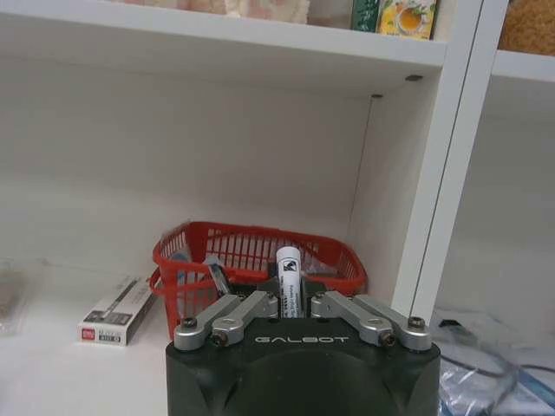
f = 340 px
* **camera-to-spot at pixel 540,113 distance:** 39.5 centimeters
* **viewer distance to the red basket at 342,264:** 48.6 centimeters
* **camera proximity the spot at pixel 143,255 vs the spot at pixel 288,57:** the spot at pixel 288,57
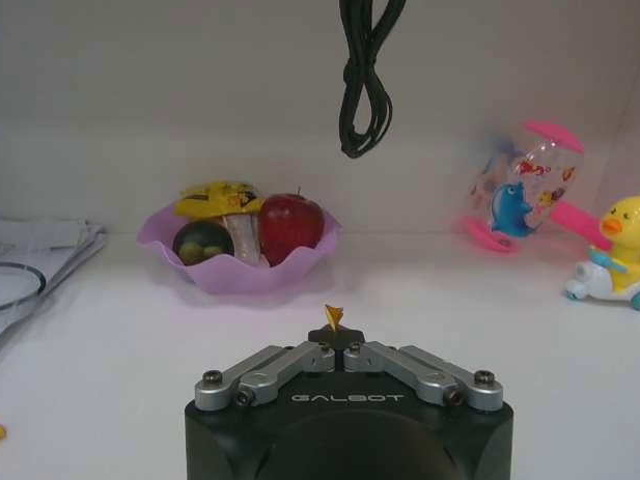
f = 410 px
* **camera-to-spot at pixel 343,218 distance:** 58.2 centimeters
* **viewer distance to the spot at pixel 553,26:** 52.1 centimeters
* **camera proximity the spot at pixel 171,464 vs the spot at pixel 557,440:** the spot at pixel 171,464
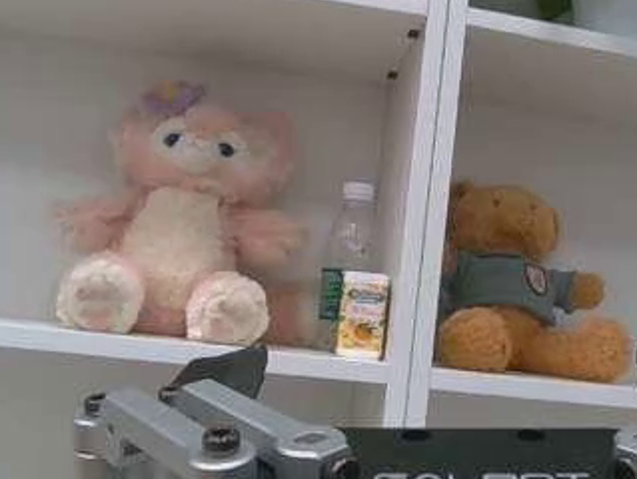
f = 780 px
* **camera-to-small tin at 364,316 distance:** 73.0 centimeters
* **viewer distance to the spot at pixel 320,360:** 69.0 centimeters
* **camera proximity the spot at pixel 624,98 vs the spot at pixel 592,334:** the spot at pixel 592,334
